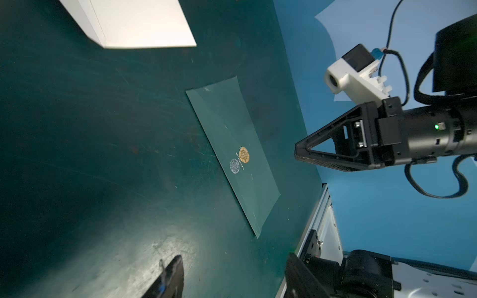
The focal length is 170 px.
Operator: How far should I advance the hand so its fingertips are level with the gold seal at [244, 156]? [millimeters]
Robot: 175 mm
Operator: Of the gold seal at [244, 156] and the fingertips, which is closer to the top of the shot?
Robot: the gold seal at [244, 156]
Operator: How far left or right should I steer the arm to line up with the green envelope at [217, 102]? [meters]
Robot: left 0.025 m
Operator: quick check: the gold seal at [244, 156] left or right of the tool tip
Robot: right
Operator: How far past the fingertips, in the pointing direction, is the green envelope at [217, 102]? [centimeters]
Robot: 18.1 cm
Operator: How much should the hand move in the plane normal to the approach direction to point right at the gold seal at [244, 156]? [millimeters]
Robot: right 14 mm and down 23 mm
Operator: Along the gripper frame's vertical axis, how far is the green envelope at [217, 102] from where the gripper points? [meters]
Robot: up 0.052 m
